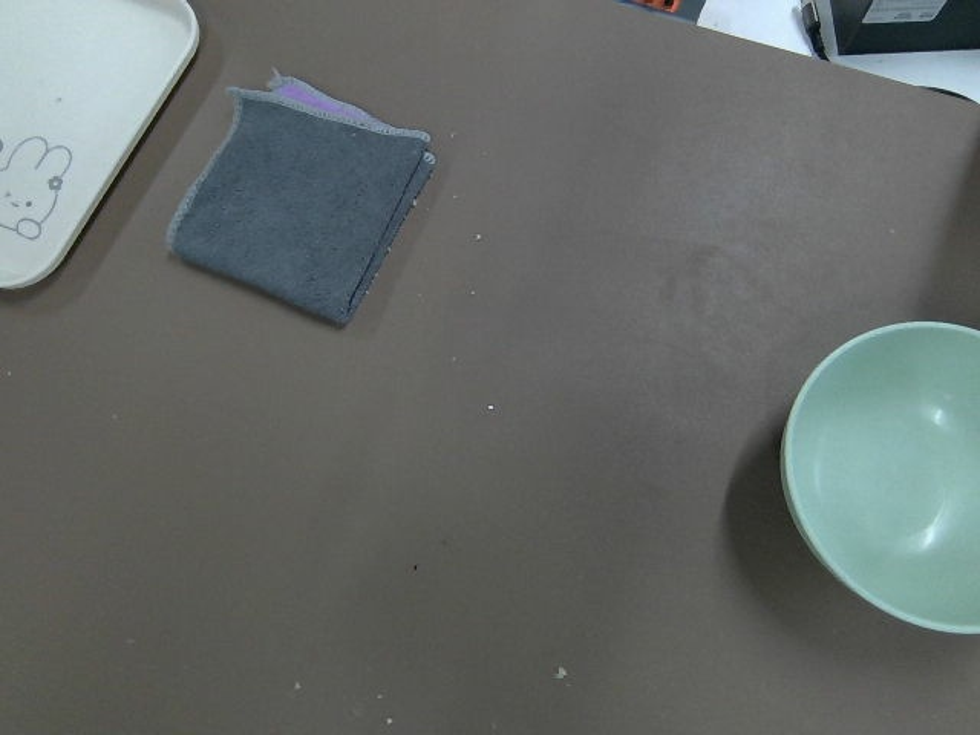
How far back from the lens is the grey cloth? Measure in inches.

16.5 inches

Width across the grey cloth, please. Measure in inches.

4.9 inches

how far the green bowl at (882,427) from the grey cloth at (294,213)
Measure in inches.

13.5 inches

